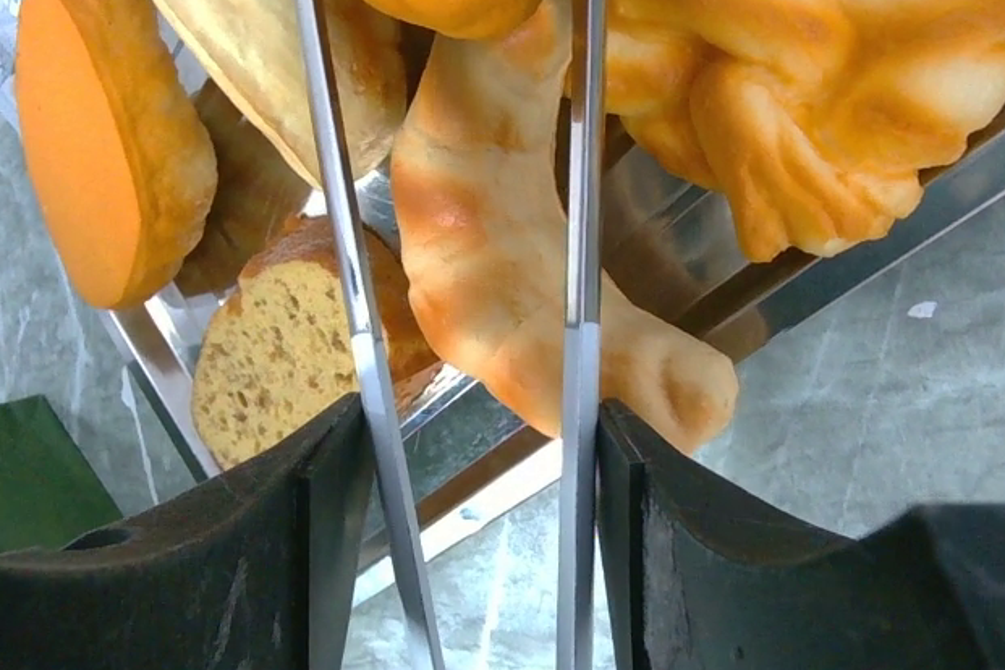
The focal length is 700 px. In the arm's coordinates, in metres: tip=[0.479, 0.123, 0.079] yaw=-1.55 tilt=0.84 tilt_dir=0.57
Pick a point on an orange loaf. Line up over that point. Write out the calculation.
Orange loaf: pixel (114, 135)
Spot straight below the gripper: (516, 397)
Gap right in the picture ≈ -0.148 m
Gap up in the picture ≈ 0.065 m
Picture right, in the arm's axes = (cos(yaw), sin(yaw)) = (cos(-1.55), sin(-1.55)) = (0.021, -1.000)
Picture up, in the arm's axes = (-sin(yaw), cos(yaw)) = (1.000, 0.021)
Move = gap right * picture right + gap up * picture up = -0.148 * (0.021, -1.000) + 0.065 * (1.000, 0.021) = (0.062, 0.149) m
New position = tip + move = (0.479, 0.123) + (0.062, 0.149) = (0.541, 0.272) m
Length of the move = sqrt(0.062^2 + 0.149^2) = 0.161 m
Lined up to begin with (within 0.02 m)? 0.161 >= 0.02, so no
